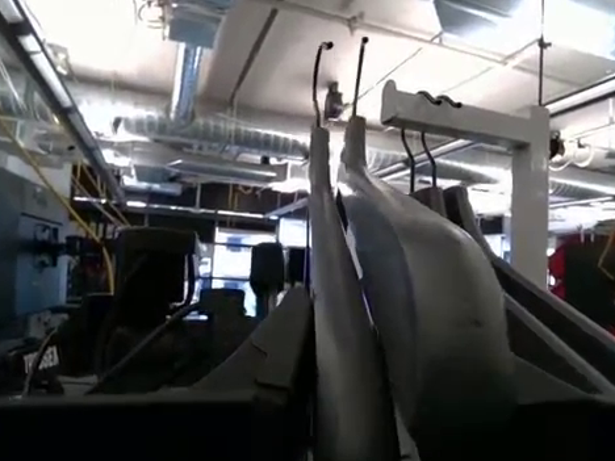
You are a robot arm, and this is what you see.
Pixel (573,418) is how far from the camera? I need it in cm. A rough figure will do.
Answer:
About 4 cm.
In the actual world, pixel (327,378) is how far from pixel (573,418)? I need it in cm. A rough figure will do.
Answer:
Roughly 4 cm in a straight line.
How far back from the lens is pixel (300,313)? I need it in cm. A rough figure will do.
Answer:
Somewhere near 8 cm.
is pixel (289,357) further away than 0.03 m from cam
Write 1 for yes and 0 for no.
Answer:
1
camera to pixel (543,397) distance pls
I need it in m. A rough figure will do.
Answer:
Pixel (543,397) sits about 0.05 m away.
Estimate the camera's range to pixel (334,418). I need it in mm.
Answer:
61 mm from the camera.
